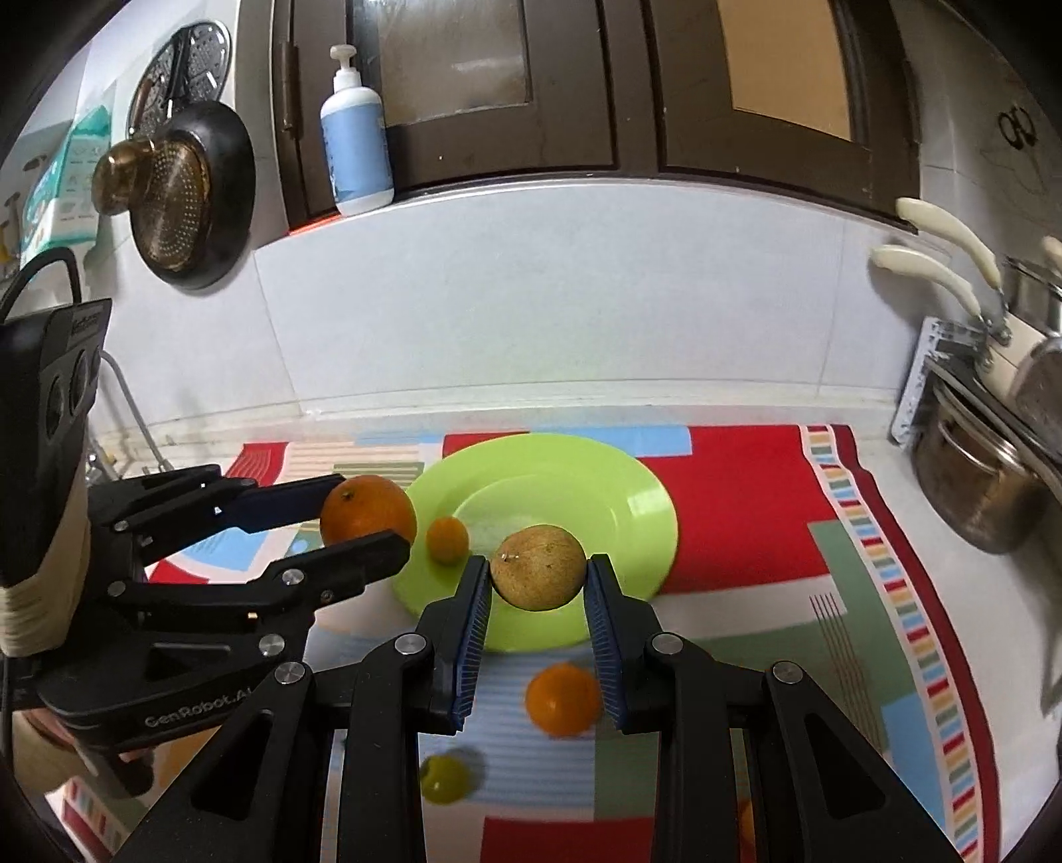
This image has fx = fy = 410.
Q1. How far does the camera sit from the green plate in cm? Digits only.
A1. 31.5

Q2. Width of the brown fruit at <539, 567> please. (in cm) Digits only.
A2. 2.5

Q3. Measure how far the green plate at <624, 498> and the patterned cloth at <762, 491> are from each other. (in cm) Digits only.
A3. 12.8

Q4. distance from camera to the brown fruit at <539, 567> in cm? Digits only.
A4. 10.4

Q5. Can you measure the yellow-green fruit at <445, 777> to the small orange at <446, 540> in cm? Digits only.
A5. 16.0

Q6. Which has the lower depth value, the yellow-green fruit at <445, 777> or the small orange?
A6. yellow-green fruit

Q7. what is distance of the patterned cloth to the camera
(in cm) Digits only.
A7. 31.7

